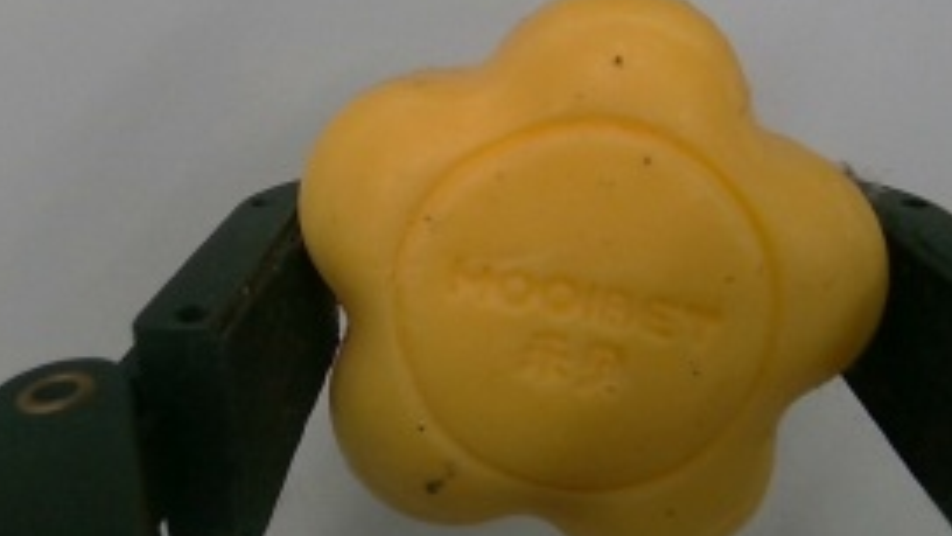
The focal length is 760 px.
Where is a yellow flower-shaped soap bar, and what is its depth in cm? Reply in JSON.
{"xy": [596, 253], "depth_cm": 6.9}
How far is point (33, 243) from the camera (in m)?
0.147
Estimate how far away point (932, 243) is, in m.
0.079
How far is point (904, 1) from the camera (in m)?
0.156
